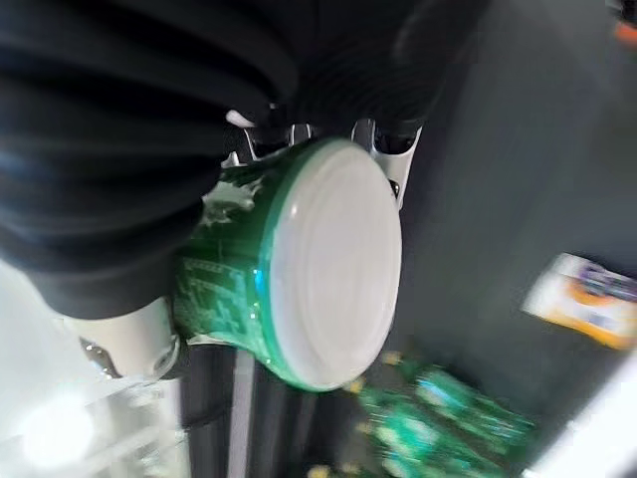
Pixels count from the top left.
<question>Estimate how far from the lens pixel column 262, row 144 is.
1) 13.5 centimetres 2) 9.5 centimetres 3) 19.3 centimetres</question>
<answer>1</answer>
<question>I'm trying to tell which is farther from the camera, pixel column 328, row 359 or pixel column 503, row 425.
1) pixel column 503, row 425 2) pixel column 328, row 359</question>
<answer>1</answer>
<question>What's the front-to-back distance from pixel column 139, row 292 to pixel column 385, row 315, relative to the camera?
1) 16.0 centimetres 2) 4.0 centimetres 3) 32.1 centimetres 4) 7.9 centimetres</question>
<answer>2</answer>
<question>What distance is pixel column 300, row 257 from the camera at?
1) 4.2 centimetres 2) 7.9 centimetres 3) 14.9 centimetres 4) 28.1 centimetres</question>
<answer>2</answer>
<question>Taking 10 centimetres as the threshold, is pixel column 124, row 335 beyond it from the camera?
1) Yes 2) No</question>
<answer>2</answer>
